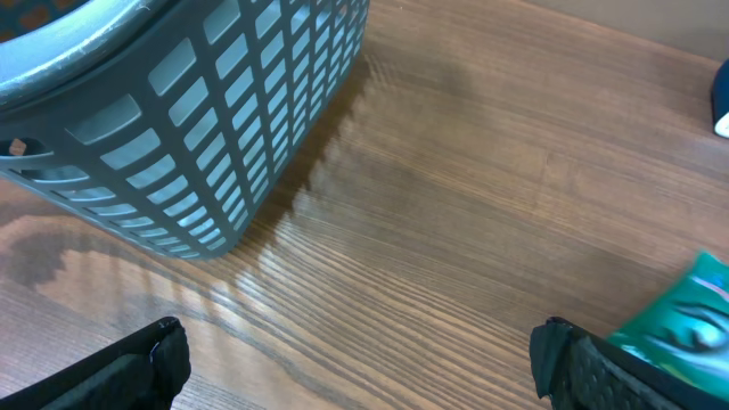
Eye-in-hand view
To centre the basket seen at [155, 123] in the next shot, should the wrist yaw right or left?
(a) left
(b) right
Answer:
a
Is a left pan the correct fix for the teal packet seen at [674, 335] being off-centre?
(a) no
(b) yes
Answer:
a
